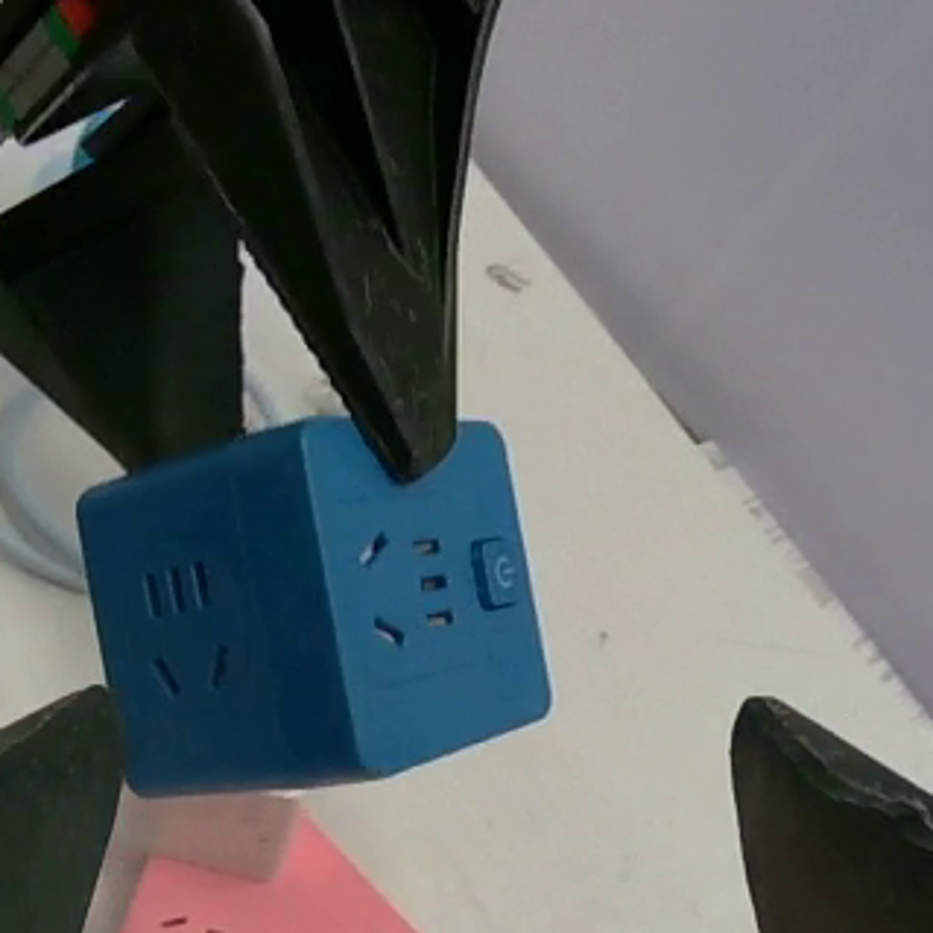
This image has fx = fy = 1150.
> If the camera turned toward the blue plug adapter and badly overshot, from which edge of the view would the blue plug adapter leave, right or left?
1) left 2) right
2)
> To look directly at the blue plug adapter, should a person sharing the camera's viewpoint turn left or right?
1) right 2) left
2)
